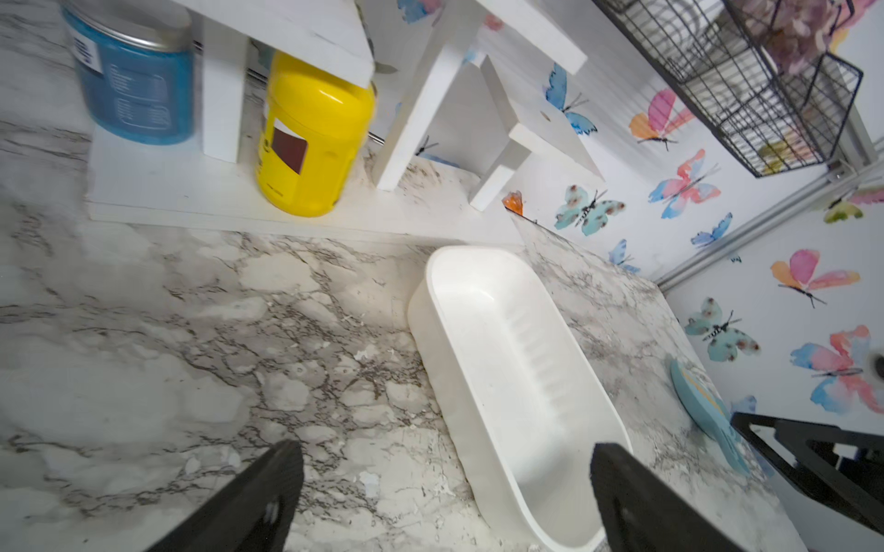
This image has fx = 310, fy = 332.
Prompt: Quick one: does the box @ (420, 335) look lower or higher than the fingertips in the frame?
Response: higher

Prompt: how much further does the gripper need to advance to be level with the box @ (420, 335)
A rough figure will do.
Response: about 0.17 m

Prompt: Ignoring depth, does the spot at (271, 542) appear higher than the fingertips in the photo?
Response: no

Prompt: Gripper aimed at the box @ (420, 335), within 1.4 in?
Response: no

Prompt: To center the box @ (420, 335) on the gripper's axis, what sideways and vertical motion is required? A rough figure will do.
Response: left: 0.02 m, down: 0.08 m

